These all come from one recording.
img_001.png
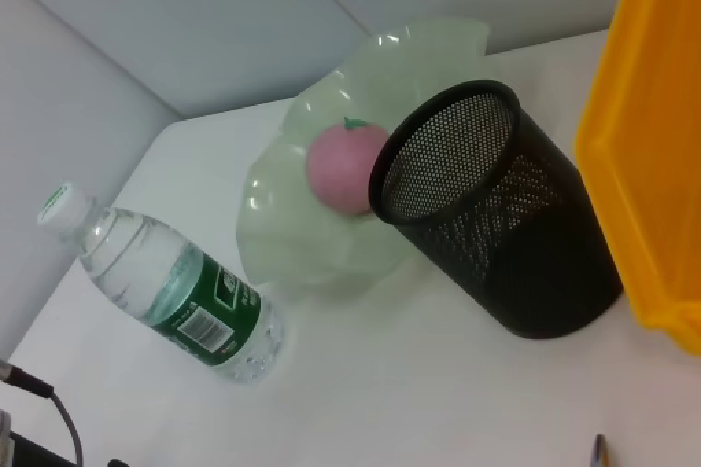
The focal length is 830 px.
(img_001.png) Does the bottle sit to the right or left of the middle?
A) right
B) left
B) left
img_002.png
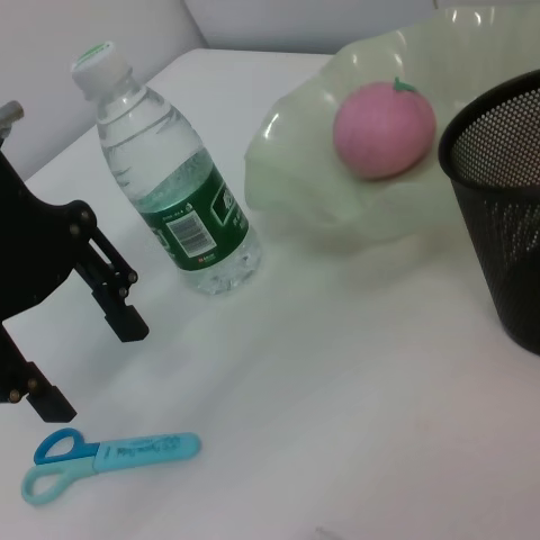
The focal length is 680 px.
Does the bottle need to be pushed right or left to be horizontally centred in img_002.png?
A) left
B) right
B) right
